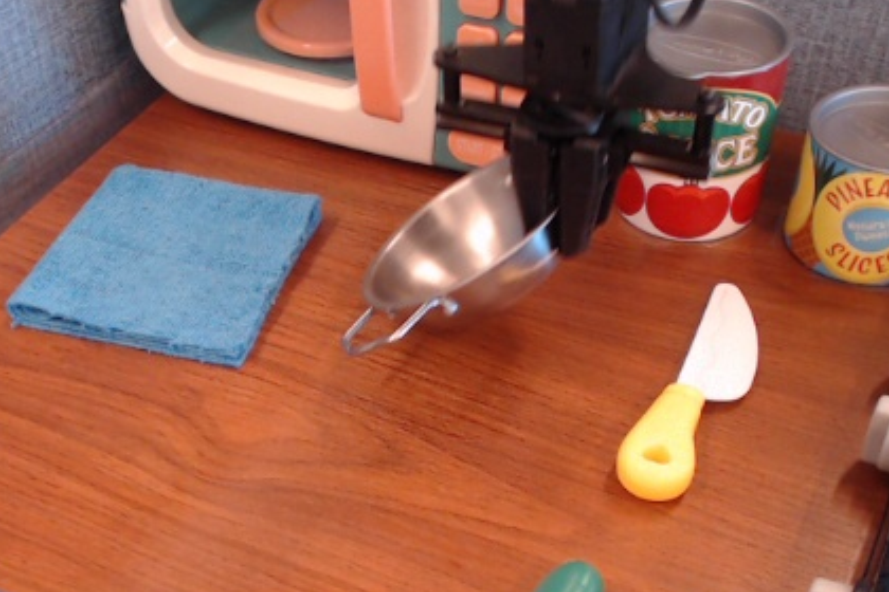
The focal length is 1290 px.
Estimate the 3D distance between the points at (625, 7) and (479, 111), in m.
0.064
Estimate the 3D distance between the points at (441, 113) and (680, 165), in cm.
9.0
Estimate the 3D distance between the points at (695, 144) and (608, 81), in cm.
3.6
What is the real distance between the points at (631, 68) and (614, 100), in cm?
2.1
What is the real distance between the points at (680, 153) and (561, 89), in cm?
4.5
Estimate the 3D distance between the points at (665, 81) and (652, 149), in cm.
2.2
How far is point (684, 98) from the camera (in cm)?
42.4
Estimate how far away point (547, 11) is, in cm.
41.5
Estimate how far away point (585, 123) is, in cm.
45.0
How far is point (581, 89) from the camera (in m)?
0.428
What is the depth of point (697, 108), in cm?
41.9
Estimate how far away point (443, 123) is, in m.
0.472
